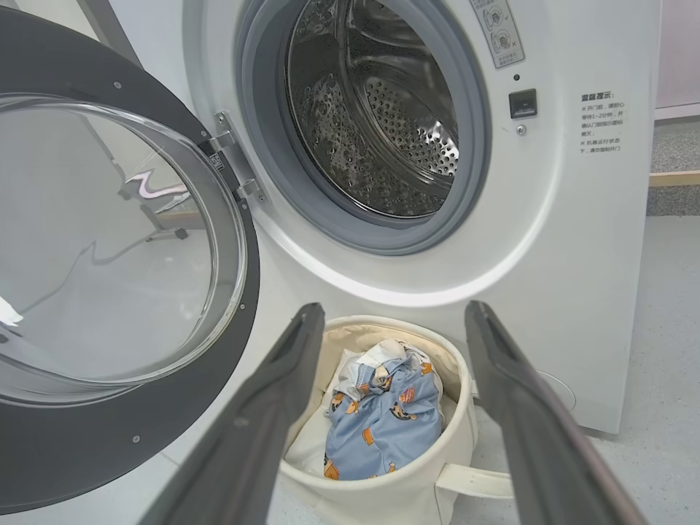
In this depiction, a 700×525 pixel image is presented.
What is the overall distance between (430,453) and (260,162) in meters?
0.44

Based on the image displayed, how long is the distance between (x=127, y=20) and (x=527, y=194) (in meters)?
0.54

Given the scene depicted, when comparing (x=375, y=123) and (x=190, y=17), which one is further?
(x=375, y=123)

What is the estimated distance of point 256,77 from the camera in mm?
454

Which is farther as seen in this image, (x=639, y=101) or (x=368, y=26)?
(x=368, y=26)

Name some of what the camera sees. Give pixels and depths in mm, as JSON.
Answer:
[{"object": "clothes", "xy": [386, 422], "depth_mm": 408}, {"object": "basket", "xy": [397, 495], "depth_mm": 343}]

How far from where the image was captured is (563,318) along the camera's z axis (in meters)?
0.38

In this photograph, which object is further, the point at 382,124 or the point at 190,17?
the point at 382,124

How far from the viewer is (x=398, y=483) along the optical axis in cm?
33.5

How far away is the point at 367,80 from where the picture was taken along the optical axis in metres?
0.70

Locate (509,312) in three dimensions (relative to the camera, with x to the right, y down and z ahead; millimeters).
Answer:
(191, 61, 416)

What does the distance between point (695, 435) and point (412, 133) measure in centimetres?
67.8

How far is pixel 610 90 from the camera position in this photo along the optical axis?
237mm

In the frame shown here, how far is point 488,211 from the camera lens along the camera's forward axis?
1.230ft

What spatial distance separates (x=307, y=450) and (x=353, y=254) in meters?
0.29

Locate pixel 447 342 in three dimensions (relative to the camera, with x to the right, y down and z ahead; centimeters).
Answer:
(12.7, 10.6, 46.5)

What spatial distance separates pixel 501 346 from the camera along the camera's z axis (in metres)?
0.08

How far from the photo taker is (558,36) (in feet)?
0.79
